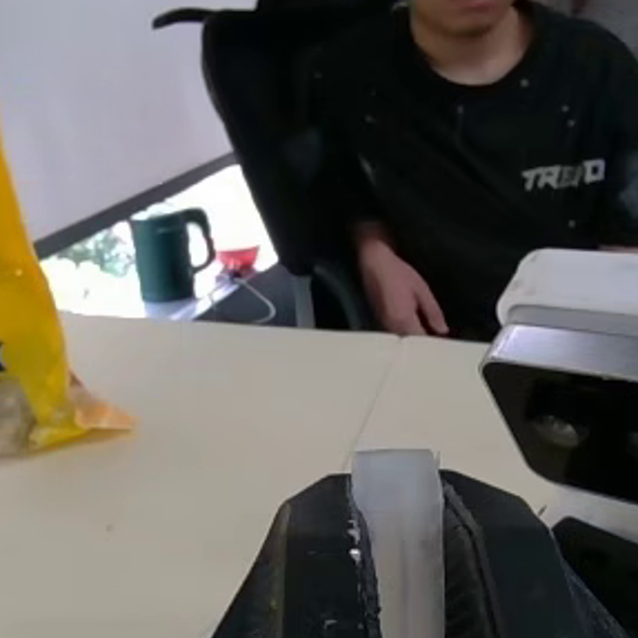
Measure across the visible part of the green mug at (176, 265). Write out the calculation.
True size ≈ 15.1 cm
Endpoints: (168, 215), (182, 298)
Size in the image = √((182 - 168)² + (298 - 215)²) = 84 px
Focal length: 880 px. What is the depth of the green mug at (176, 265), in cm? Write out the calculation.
Distance from the camera = focal length · true size / size in the image = 880 · 15.1 / 84 = 158.2 cm
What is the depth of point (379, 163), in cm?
102.8
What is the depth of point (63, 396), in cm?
57.0
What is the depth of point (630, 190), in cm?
101.2
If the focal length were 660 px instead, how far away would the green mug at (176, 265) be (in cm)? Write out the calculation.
Distance from the camera = focal length · true size / size in the image = 660 · 15.1 / 84 = 118.6 cm
